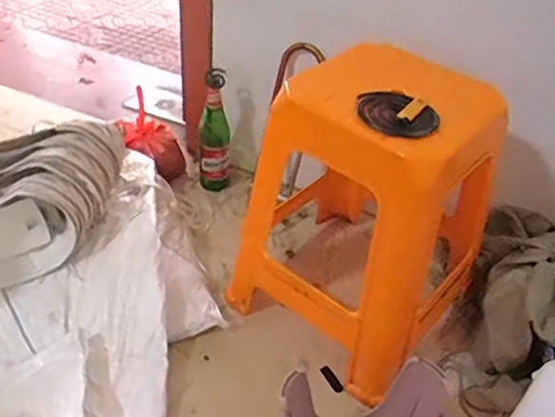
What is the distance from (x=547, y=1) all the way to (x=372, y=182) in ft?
2.282

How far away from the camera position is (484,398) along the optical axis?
3.524 feet

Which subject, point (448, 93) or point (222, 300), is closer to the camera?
point (448, 93)

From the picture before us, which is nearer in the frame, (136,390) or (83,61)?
(136,390)

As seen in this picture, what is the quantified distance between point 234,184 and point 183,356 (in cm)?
54.2

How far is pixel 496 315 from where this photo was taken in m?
1.033

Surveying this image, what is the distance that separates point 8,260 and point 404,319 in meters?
0.714

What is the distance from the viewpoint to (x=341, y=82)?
2.916 ft

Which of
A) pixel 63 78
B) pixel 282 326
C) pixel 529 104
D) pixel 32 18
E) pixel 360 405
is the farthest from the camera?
pixel 32 18

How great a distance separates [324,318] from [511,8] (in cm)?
91.7

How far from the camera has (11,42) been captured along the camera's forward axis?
1986 mm

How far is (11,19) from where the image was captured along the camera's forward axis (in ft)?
7.414

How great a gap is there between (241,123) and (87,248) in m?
0.511

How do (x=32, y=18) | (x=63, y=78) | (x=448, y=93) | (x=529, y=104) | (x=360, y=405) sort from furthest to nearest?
(x=32, y=18) > (x=63, y=78) > (x=529, y=104) > (x=360, y=405) > (x=448, y=93)

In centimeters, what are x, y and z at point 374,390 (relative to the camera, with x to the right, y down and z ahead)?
(17.3, 32.4, 103.5)

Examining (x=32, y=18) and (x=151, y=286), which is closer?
(x=151, y=286)

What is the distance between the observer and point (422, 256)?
0.930 m

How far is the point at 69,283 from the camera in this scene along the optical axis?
1.077 m

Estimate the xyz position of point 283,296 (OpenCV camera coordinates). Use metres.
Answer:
(0.011, 0.157, 1.047)

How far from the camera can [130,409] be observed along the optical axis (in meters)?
0.966

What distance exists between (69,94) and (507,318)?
1.453 meters

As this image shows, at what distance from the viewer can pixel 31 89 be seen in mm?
1905

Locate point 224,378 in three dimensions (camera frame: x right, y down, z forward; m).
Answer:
(-0.094, 0.306, 1.060)
